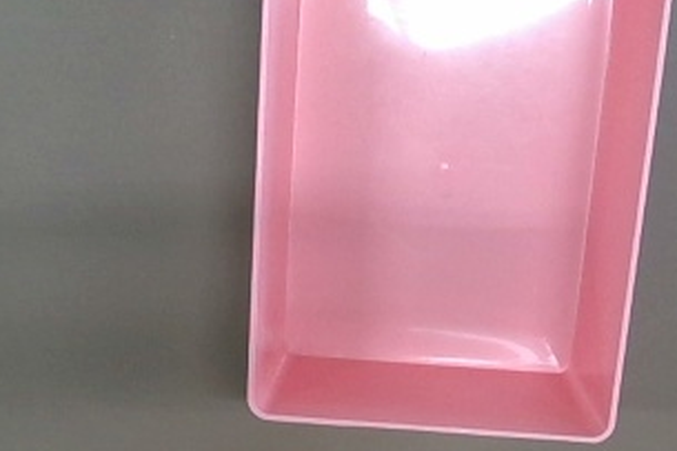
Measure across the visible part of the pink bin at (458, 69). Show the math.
True span: about 24.4 cm
Edge pixels: (258, 161), (643, 187)
Apparent span = sqrt((643 - 258)^2 + (187 - 161)^2) = 386 px
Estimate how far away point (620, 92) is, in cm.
57.5
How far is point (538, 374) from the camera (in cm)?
65.6
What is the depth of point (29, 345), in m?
0.661
